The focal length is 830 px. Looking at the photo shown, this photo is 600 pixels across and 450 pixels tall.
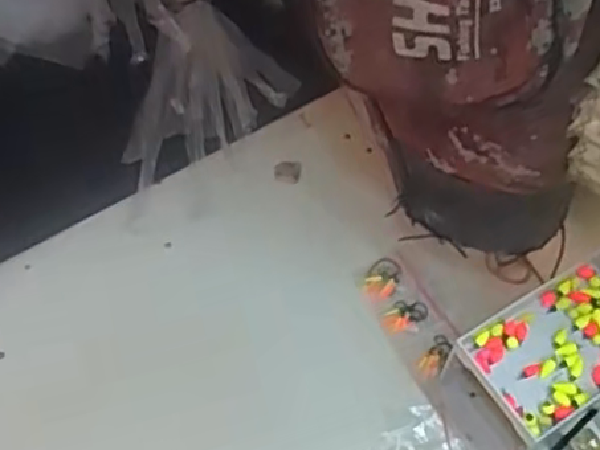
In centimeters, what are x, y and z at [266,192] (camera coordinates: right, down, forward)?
(-3.1, -3.1, 78.6)

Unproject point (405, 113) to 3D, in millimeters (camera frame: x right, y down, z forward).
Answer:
(71, -75, 558)

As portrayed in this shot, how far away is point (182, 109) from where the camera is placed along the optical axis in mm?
806

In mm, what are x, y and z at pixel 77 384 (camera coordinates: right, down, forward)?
(-189, 136, 703)

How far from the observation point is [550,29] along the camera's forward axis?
0.426 metres

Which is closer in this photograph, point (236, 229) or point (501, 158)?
point (501, 158)

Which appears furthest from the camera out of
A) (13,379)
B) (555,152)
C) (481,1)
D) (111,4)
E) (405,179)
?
(111,4)

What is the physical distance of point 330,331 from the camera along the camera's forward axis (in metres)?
0.714

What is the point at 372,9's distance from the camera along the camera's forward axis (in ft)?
1.492

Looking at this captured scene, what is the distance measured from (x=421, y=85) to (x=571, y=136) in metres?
0.097

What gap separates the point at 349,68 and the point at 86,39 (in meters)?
0.438

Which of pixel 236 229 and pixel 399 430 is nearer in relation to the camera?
pixel 399 430

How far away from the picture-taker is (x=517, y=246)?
620mm

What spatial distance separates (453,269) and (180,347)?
25.0 centimetres

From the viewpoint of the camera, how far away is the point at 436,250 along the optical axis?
740 mm

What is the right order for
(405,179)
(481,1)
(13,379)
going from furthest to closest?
1. (13,379)
2. (405,179)
3. (481,1)

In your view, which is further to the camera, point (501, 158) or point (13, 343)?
point (13, 343)

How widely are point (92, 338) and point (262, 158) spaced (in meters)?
0.231

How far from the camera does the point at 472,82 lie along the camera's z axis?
47.4 centimetres

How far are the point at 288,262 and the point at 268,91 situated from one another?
0.172 m

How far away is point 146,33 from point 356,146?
24.2 cm

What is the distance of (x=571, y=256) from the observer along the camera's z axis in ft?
2.140

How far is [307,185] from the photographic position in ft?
2.600
